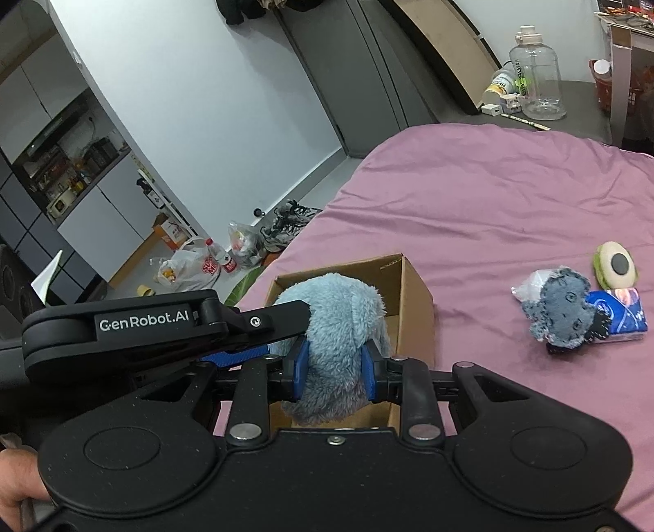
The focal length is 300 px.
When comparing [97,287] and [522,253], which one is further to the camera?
[97,287]

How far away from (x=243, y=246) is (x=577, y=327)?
51.05 inches

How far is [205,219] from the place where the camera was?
1.322m

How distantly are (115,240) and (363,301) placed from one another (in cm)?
258.8

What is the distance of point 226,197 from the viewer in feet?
4.459

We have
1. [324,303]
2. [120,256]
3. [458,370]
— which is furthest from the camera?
[120,256]

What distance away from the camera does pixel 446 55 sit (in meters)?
0.617

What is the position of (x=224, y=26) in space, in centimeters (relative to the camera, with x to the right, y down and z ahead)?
(-52.1, -113.4, 102.0)

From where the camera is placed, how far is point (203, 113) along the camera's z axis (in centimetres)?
114.5

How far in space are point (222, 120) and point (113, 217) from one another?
1.458m

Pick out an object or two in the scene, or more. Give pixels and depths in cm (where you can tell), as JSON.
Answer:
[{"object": "pink sheet", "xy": [511, 196], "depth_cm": 38.5}, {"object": "cardboard box", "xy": [413, 299], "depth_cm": 26.1}, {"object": "blue tissue pack", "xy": [621, 315]}, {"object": "small grey plush", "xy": [559, 315], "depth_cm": 19.7}, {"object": "green-and-cream round toy", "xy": [614, 266]}]

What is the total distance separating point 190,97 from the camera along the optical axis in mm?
1075

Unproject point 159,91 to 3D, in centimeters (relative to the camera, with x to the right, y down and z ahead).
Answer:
(-74.7, -75.2, 97.3)

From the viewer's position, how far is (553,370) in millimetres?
220

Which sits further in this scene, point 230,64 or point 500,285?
point 230,64

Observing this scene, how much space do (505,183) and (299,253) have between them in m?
0.355

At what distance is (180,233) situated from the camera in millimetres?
1675

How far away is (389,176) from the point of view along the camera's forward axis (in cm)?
54.5
